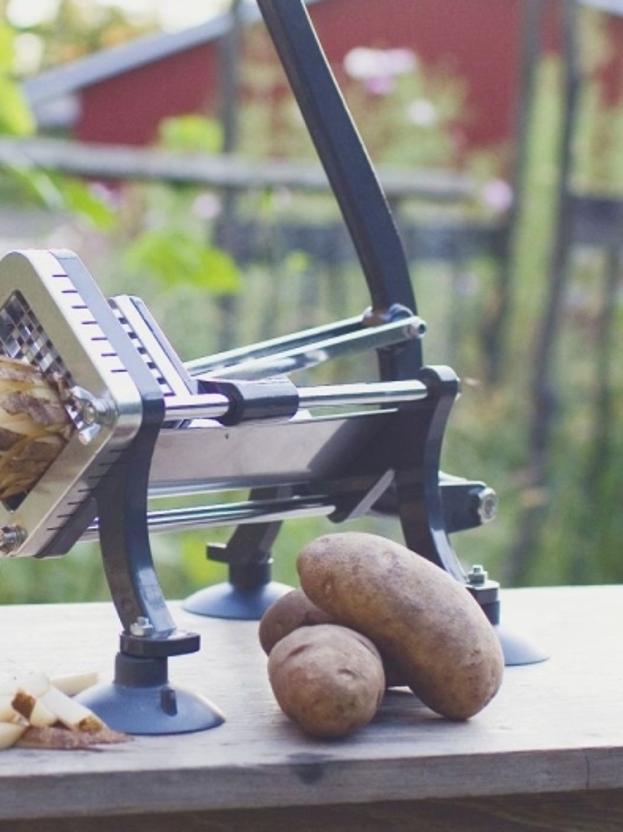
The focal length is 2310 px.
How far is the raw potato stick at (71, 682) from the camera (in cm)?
109.2
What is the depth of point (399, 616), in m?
1.07
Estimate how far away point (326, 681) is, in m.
1.04
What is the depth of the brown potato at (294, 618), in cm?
114.4
